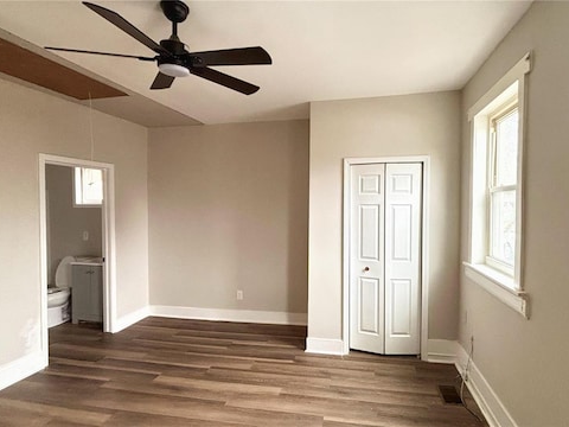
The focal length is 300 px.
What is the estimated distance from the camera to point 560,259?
129 cm

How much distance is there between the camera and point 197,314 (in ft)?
14.4

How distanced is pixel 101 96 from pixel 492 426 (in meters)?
4.46

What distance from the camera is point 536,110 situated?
1491mm

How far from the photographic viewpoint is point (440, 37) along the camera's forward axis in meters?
1.91

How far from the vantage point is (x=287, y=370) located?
114 inches

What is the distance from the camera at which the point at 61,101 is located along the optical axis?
3372 mm

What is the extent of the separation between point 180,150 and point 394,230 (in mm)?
3127

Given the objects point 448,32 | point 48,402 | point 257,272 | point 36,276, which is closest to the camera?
point 448,32

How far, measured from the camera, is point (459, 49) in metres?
2.06

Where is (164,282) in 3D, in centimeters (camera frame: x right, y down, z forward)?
(-170, 100, 450)

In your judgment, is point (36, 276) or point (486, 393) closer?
point (486, 393)

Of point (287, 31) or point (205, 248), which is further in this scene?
point (205, 248)

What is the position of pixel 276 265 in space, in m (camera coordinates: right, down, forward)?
(-0.08, 0.70, 4.07)

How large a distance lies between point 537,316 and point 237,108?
3.32m

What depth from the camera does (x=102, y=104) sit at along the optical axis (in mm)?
3565

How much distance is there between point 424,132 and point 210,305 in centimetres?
354

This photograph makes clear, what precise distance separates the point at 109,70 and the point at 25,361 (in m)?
2.74

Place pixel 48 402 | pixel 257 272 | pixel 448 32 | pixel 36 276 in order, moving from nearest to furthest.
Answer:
pixel 448 32 < pixel 48 402 < pixel 36 276 < pixel 257 272

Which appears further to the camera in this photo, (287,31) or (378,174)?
(378,174)

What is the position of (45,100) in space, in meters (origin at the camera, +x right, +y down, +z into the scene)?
(-2.33, -1.12, 3.21)

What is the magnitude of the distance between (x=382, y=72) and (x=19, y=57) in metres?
2.81

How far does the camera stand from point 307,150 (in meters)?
3.90
